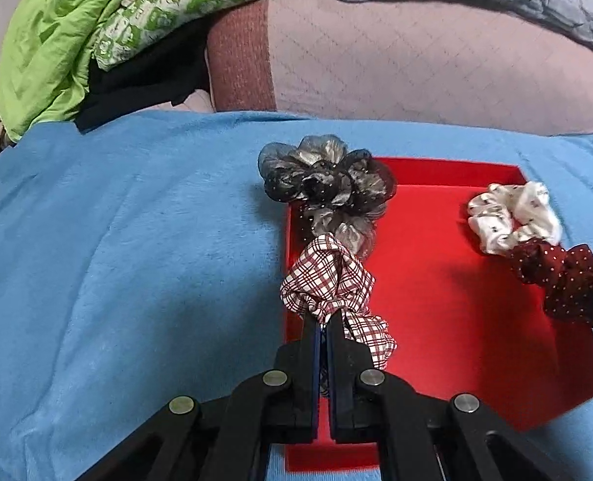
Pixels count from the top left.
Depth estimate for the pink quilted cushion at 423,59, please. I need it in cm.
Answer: 31.7 cm
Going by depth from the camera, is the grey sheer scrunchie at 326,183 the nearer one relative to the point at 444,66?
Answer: yes
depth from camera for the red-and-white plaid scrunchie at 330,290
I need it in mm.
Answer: 126 mm
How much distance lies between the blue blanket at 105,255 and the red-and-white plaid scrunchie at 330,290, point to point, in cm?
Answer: 22.8 cm
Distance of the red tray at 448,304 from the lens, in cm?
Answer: 20.1 cm
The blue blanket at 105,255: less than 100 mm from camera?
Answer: no
